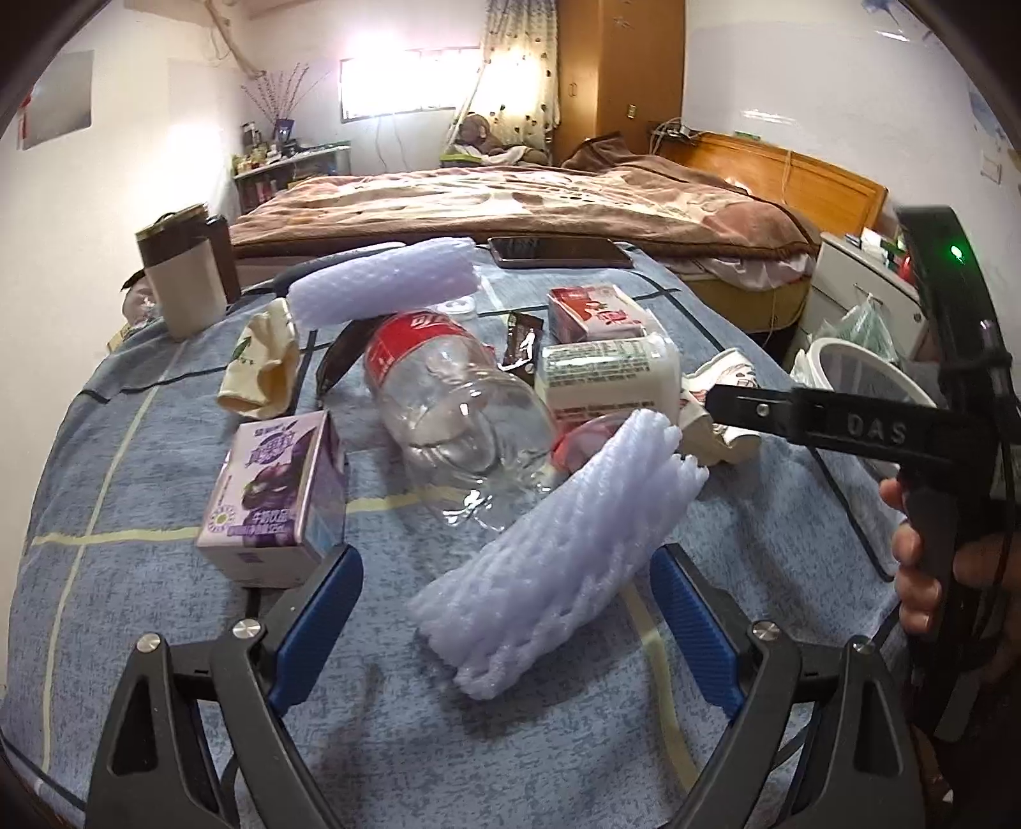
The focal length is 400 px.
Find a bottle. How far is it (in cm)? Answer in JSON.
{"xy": [473, 433], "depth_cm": 15.0}
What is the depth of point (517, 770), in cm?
9.1
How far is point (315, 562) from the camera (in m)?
0.125
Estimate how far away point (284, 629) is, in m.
0.068
